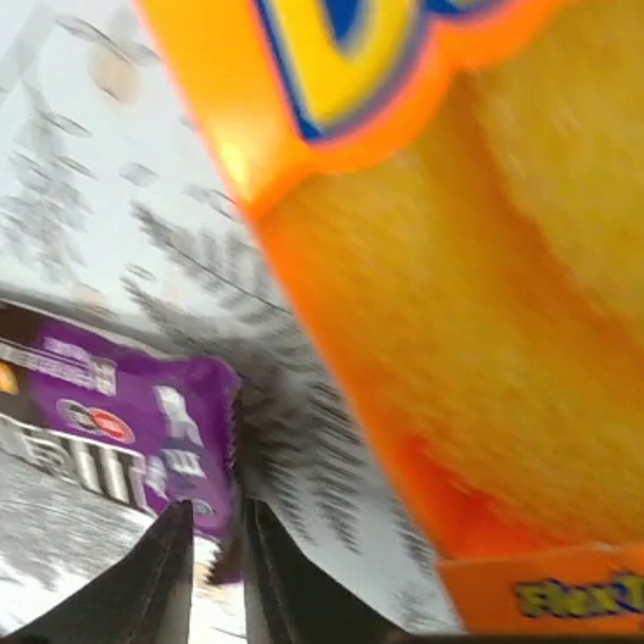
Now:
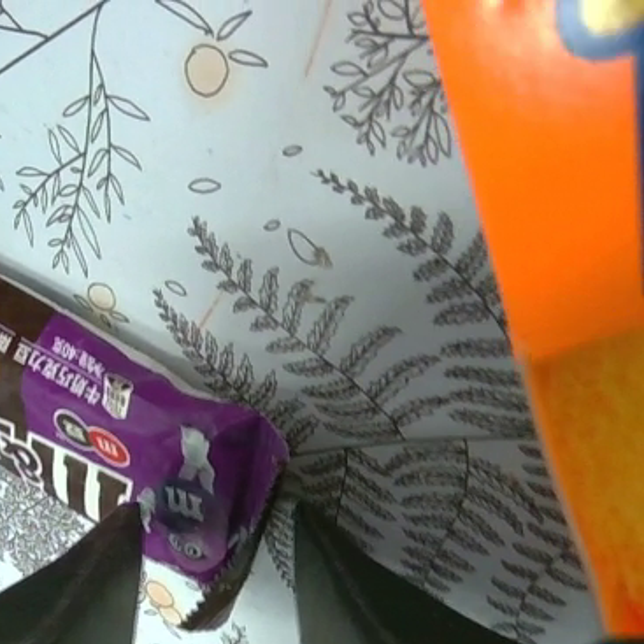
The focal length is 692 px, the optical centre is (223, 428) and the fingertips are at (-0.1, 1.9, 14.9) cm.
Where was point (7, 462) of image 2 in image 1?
[43, 465]
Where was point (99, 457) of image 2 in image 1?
[108, 437]
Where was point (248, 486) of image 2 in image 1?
[225, 431]
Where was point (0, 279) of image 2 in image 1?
[8, 304]
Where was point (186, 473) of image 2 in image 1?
[175, 431]
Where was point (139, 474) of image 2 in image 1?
[144, 445]
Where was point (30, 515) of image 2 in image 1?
[85, 522]
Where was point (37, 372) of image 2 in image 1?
[41, 373]
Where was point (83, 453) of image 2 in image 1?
[95, 437]
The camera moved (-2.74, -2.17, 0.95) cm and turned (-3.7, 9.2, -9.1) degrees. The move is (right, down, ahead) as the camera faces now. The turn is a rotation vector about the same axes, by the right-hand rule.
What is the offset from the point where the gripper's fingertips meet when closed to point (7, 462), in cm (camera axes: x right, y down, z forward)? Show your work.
In image 1: (43, 465)
Lens distortion: small
With the camera's turn undone = (43, 465) rotated by (3.7, -9.2, 9.1) degrees = (-82, 381)
Shift in x = -82 - 7 = -89 px
Pixels from centre = -82 - 223 = -305 px
Depth = (focal length * move right - pixels from centre * move ahead) / shift = (692 * (-2.74) - (-305) * 0.95) / (-89) = (-1896.08 - (-289.75)) / (-89) = -1606.33 / (-89) = 18.0 cm
Right of the camera = (x - centre x) * depth / focal length = (7 - 223) * 18.0 / 692 = -5.6 cm
Down from the camera = (y - centre y) * depth / focal length = (462 - 428) * 18.0 / 692 = 0.9 cm
Offset = (right, down, depth) - fingertips = (-5.6, 0.9, 18.0) - (-0.1, 1.9, 14.9) = (-5.5, -1.0, 3.1) cm
Would closing now pinch that exact spot? no
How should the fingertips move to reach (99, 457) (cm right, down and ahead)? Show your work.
In image 1: (108, 437)
Lens distortion: small
With the camera's turn undone = (108, 437) rotated by (3.7, -9.2, 9.1) degrees = (-7, 364)
Shift in x = -7 - 99 = -106 px
Pixels from centre = -7 - 223 = -230 px
Depth = (focal length * move right - pixels from centre * move ahead) / shift = (692 * (-2.74) - (-230) * 0.95) / (-106) = (-1896.08 - (-218.5)) / (-106) = -1677.58 / (-106) = 15.8 cm
Right of the camera = (x - centre x) * depth / focal length = (99 - 223) * 15.8 / 692 = -2.8 cm
Down from the camera = (y - centre y) * depth / focal length = (457 - 428) * 15.8 / 692 = 0.7 cm
Offset = (right, down, depth) - fingertips = (-2.8, 0.7, 15.8) - (-0.1, 1.9, 14.9) = (-2.7, -1.2, 0.9) cm
Would closing now pinch that exact spot? no
